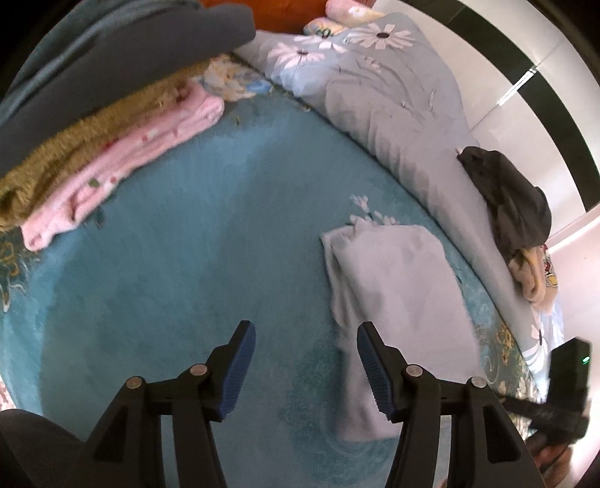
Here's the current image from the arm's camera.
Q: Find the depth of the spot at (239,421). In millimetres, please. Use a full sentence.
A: By my estimate, the spot at (239,421) is 150 millimeters from the camera.
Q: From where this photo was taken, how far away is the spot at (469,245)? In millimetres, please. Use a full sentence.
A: The z-distance from the camera to the spot at (469,245) is 348 millimeters.
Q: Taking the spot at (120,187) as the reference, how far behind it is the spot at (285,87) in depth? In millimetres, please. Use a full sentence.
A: Depth-wise, the spot at (285,87) exceeds the spot at (120,187) by 183 millimeters.
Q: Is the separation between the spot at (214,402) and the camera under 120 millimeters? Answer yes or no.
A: Yes.
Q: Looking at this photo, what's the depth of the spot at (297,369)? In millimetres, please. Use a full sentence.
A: The distance between the lens and the spot at (297,369) is 188 millimeters.
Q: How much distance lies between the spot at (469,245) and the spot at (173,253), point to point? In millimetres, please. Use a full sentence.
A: Measured point to point, the spot at (469,245) and the spot at (173,253) are 460 millimeters apart.
